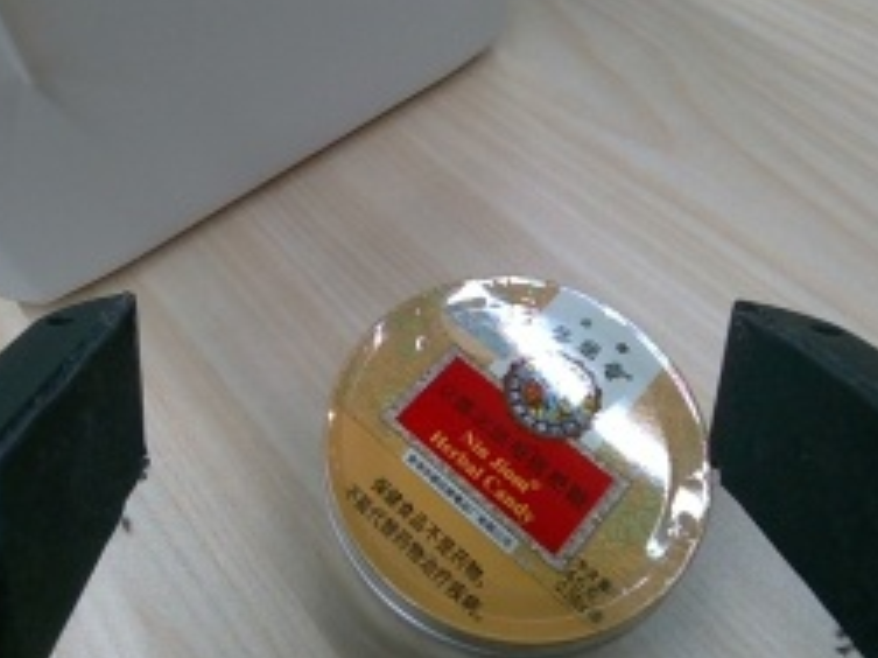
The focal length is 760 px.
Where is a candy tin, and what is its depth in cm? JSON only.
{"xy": [519, 460], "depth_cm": 13.4}
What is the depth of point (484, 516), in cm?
12.9
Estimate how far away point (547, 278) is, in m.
0.183
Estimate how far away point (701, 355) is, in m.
0.170
